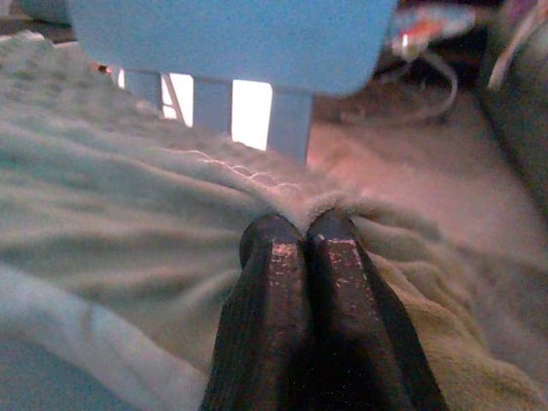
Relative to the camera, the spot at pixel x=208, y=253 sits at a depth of 10.7 cm.
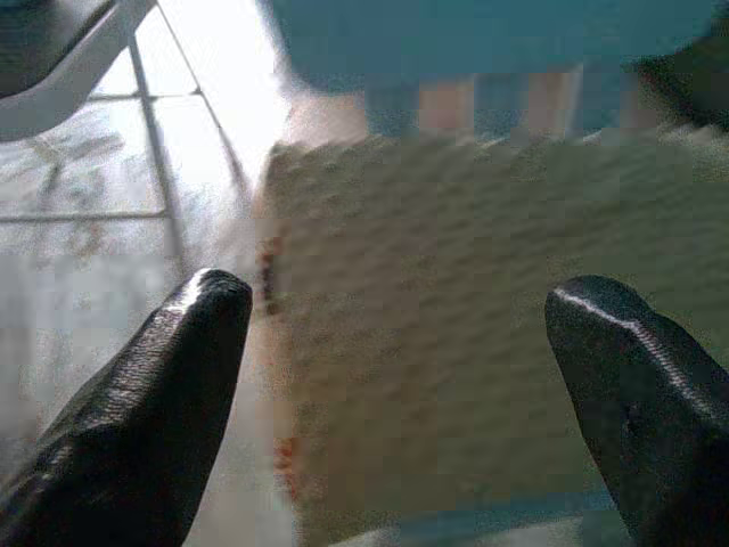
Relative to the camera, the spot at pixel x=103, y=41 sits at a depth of 54.0 cm.
